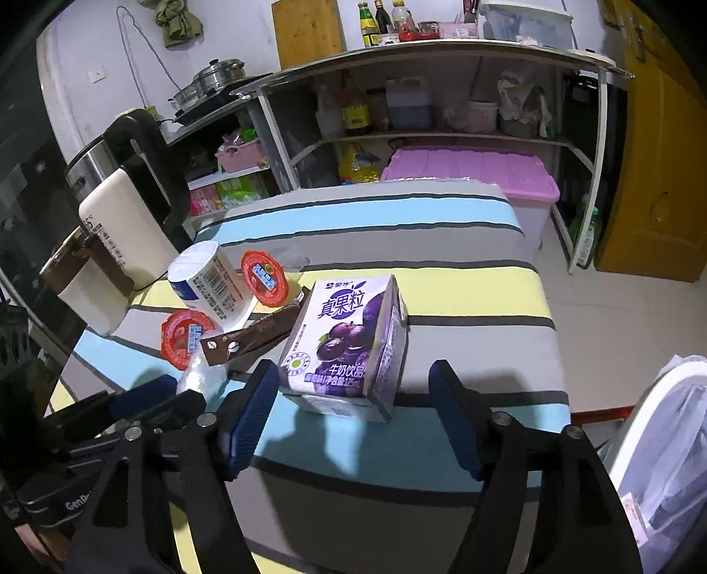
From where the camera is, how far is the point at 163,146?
21.3 centimetres

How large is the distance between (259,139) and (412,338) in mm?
900

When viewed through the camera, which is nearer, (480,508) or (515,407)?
(480,508)

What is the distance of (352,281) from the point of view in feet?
0.483

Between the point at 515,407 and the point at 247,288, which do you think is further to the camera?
the point at 247,288

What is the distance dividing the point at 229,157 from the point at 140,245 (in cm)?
75.5

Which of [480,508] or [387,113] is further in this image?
[387,113]

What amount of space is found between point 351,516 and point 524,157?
1.019 m

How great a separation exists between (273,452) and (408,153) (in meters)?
0.967

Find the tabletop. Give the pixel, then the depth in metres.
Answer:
(442,283), 0.182 metres

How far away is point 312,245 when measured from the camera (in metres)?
0.249

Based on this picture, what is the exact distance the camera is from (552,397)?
109mm

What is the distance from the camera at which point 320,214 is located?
11.12 inches

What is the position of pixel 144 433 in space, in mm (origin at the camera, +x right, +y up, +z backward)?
(-67, -44, -60)

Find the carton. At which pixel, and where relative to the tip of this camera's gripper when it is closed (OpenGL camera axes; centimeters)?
[349,340], offset (-0.2, 1.6, 0.5)

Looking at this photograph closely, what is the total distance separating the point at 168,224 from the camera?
0.285m

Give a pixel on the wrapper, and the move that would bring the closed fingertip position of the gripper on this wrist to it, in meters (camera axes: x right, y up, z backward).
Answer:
[252, 338], offset (-0.065, 0.010, -0.036)

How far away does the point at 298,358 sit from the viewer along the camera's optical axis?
0.126 meters

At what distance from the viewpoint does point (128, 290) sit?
25.0cm

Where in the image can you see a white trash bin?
[641,424]

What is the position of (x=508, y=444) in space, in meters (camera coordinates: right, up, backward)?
(0.045, -0.042, -0.060)
